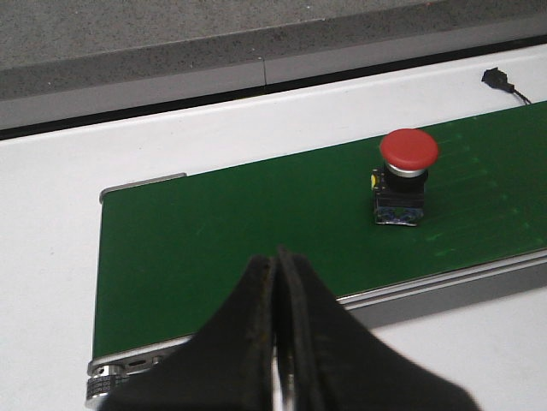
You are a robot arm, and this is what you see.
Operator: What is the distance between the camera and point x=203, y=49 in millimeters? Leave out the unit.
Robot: 496
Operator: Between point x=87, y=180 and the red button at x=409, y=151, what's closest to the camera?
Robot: red button at x=409, y=151
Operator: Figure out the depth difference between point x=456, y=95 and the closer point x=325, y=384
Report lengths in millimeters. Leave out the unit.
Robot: 470
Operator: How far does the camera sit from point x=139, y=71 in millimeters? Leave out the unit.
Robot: 506
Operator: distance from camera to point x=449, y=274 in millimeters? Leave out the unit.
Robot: 308
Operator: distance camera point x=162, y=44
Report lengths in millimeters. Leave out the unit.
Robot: 483
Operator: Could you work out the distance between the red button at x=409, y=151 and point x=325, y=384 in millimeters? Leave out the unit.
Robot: 246
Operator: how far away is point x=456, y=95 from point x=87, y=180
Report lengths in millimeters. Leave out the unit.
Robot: 460
